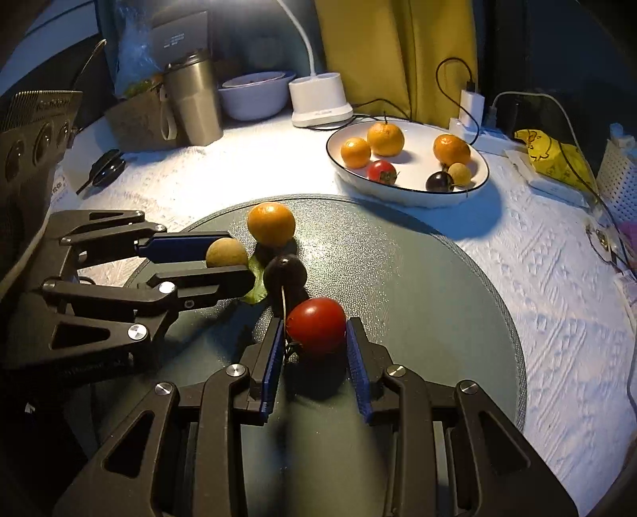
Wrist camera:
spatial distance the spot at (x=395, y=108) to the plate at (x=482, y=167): 237 millimetres.
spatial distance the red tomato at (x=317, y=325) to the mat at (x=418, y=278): 82 millimetres.
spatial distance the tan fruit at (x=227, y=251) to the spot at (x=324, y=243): 78 millimetres.
